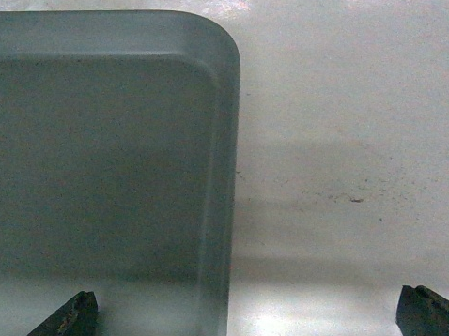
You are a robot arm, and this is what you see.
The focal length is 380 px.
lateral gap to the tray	left 6.3 cm
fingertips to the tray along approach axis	6.0 cm
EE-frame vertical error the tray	up 2.6 cm
